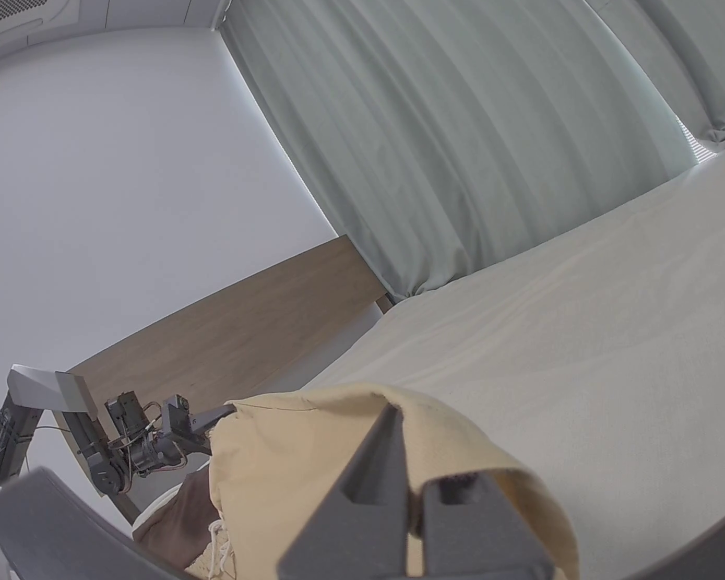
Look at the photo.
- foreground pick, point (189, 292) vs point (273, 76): point (189, 292)
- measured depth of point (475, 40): 62.7 centimetres
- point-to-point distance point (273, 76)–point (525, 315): 175.1 centimetres
